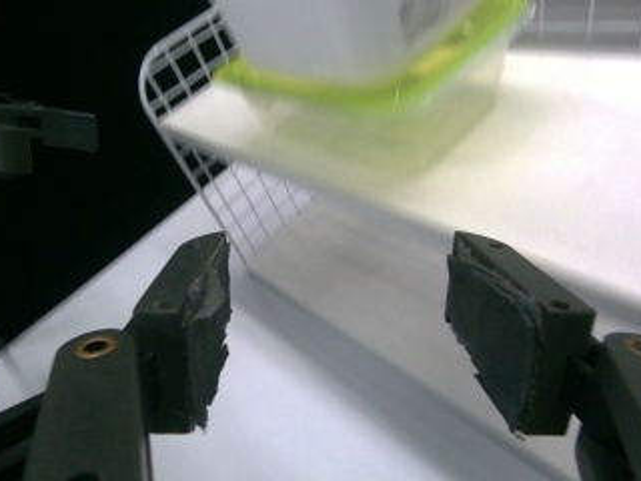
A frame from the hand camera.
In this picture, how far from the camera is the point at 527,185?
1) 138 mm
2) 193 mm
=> 2) 193 mm
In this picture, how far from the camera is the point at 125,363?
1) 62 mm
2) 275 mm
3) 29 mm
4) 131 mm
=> 1) 62 mm
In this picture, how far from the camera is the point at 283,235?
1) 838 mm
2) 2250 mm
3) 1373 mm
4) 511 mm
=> 4) 511 mm
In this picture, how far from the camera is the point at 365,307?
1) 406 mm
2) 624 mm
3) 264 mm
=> 1) 406 mm
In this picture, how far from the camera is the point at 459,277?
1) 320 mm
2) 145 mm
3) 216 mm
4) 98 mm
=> 4) 98 mm
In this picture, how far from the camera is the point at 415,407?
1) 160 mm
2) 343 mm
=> 2) 343 mm
